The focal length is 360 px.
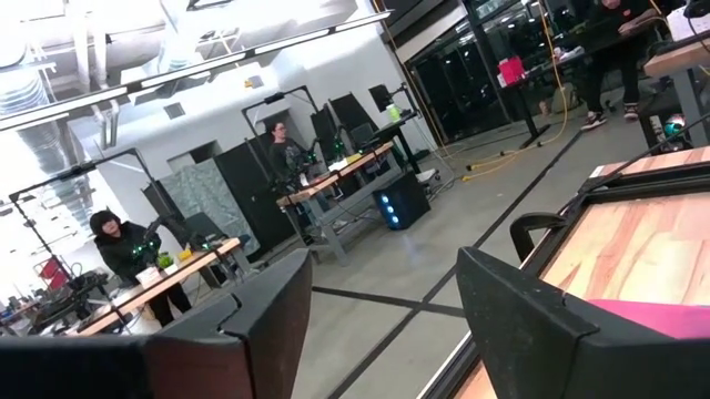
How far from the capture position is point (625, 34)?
289.1cm

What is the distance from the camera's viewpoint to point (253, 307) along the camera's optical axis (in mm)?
67

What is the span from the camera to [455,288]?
233.7 centimetres

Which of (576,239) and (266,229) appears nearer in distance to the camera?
(576,239)

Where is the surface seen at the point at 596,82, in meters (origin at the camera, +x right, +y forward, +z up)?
(2.278, 3.385, 1.148)

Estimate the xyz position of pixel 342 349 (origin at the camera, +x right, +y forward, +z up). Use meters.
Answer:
(-0.097, 2.317, -0.950)

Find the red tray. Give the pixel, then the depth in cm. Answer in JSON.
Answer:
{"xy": [660, 317], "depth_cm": 30.6}

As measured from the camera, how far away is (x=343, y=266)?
3726mm

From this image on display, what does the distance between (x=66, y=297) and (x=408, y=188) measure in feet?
10.18

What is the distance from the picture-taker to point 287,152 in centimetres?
385.1

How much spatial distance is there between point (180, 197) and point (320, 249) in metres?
1.81

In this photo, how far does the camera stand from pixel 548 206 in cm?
268.4

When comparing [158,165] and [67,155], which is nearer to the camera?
[67,155]

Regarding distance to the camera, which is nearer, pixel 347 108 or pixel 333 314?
pixel 333 314

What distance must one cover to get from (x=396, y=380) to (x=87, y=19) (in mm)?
3608

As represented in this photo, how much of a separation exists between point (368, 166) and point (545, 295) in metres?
4.01

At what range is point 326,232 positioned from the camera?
3697 mm

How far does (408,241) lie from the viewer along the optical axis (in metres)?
3.52
